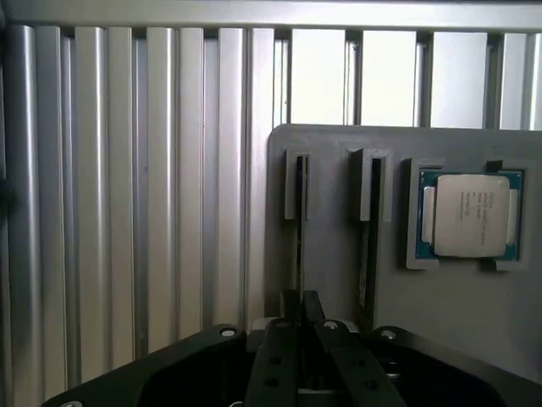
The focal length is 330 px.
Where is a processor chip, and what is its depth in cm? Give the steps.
Location: (471, 213)
Edge pixels: (471, 257), (475, 173)
Span in pixels = sqrt((475 - 471)^2 + (257 - 173)^2) = 84 px
Actual span: about 4.3 cm
Depth = focal length * actual span / span in pixels = 330 * 4.3 / 84 = 16.9 cm
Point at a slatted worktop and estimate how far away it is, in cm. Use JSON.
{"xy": [128, 213], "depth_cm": 19.1}
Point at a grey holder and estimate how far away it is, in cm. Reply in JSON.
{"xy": [338, 144], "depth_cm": 18.3}
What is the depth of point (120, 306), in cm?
19.3
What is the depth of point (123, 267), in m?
0.192
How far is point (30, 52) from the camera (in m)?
0.187
